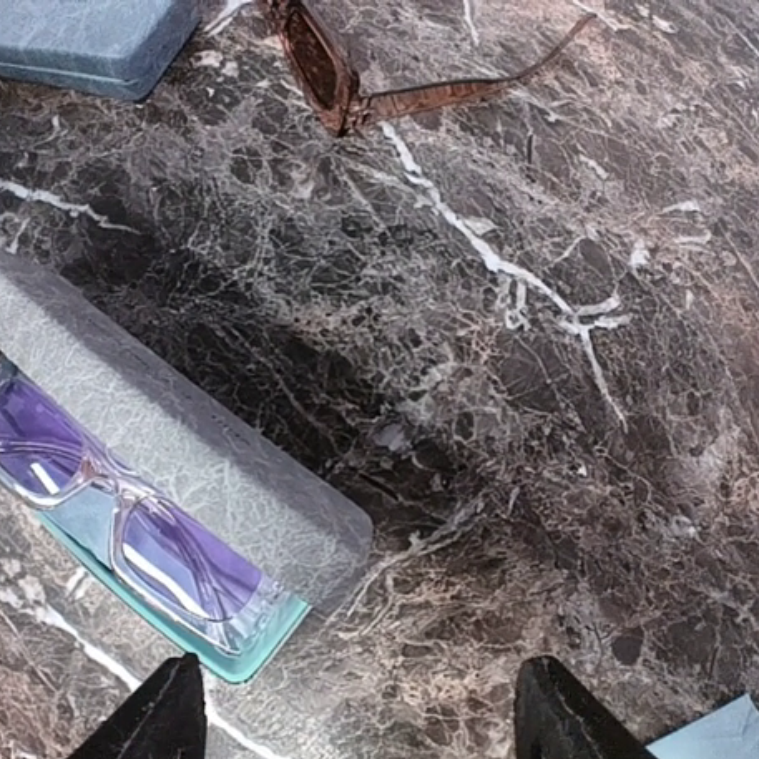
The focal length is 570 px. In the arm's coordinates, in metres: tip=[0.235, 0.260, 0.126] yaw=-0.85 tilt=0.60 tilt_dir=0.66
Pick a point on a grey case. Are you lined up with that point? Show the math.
Grey case: pixel (268, 507)
Where the gripper would land if lowered straight down: (348, 584)
Gap right in the picture ≈ -0.020 m
Gap up in the picture ≈ 0.032 m
Picture right, in the arm's axes = (cos(yaw), sin(yaw)) = (cos(-0.85), sin(-0.85)) = (0.660, -0.751)
Picture up, in the arm's axes = (-sin(yaw), cos(yaw)) = (0.751, 0.660)
Move = gap right × picture right + gap up × picture up = -0.020 × (0.660, -0.751) + 0.032 × (0.751, 0.660) = (0.011, 0.036) m
New position = tip + move = (0.235, 0.260) + (0.011, 0.036) = (0.246, 0.296) m
Distance to move = √(0.011² + 0.036²) = 0.038 m
Lined up (within 0.02 m)? 0.038 ≥ 0.02, so no
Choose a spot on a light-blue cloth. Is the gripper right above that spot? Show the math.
Light-blue cloth: pixel (736, 751)
Where the gripper would land if lowered straight down: (348, 584)
Gap right in the picture ≈ 0.184 m
Gap up in the picture ≈ -0.101 m
Picture right, in the arm's axes = (cos(yaw), sin(yaw)) = (cos(-0.85), sin(-0.85)) = (0.660, -0.751)
Picture up, in the arm's axes = (-sin(yaw), cos(yaw)) = (0.751, 0.660)
Move = gap right × picture right + gap up × picture up = 0.184 × (0.660, -0.751) + (-0.101) × (0.751, 0.660) = (0.046, -0.205) m
New position = tip + move = (0.235, 0.260) + (0.046, -0.205) = (0.281, 0.055) m
Distance to move = √(0.046² + (-0.205)²) = 0.210 m
Lined up (within 0.02 m)? 0.210 ≥ 0.02, so no
